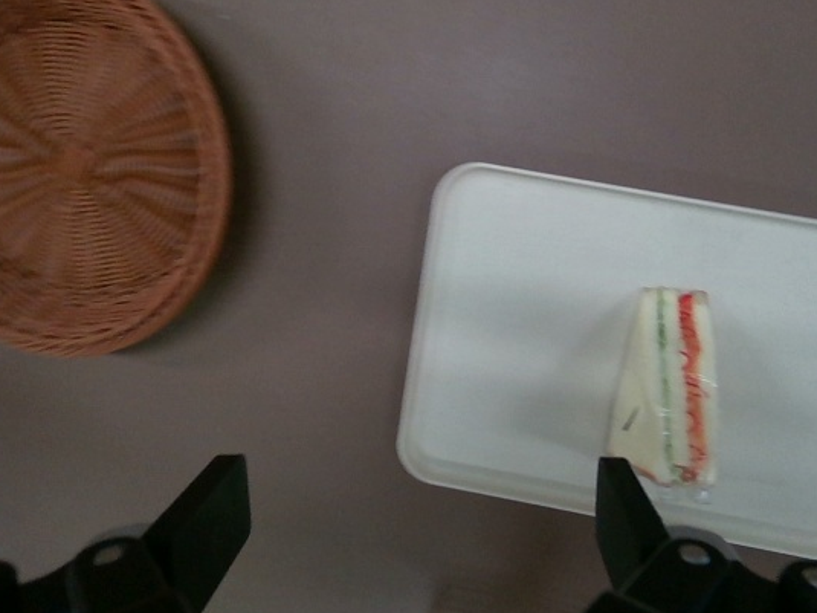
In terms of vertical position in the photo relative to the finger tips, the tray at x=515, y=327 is further up.
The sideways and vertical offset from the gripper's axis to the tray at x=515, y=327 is 0.049 meters right and 0.041 meters down.
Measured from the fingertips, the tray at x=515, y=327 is 0.311 meters away.
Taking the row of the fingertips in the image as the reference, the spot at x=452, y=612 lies below it.
